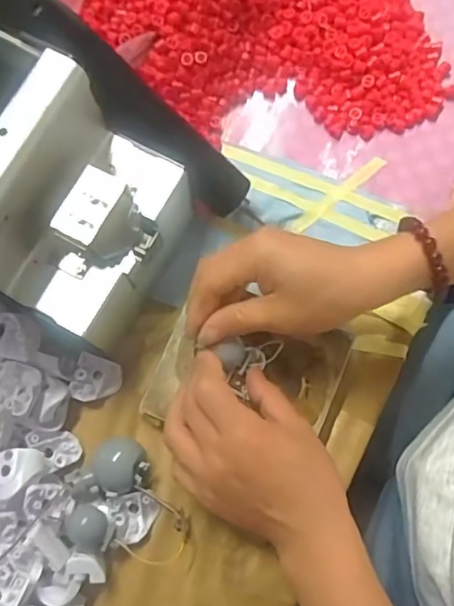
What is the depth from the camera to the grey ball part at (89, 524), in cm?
36.7
